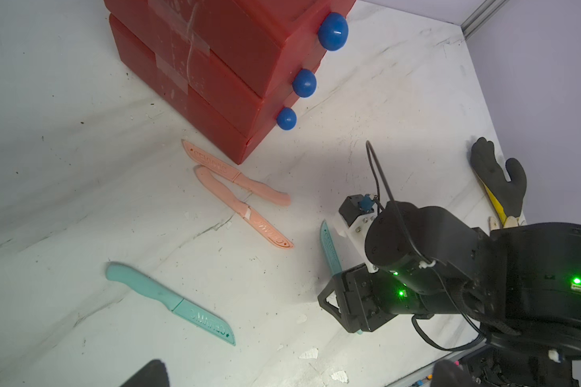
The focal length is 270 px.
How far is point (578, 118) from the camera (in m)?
0.591
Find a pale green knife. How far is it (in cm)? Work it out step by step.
Location: (119, 272)
Edges: (107, 267), (233, 333)
Apparent size = √((233 − 107)² + (333 − 267)²) = 142 px
True size ≈ 16.4 cm
Distance = focal length × true size ÷ apparent size = 270 × 16.4 ÷ 142 = 31.2 cm
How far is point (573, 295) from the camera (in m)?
0.182
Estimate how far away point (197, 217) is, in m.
0.362
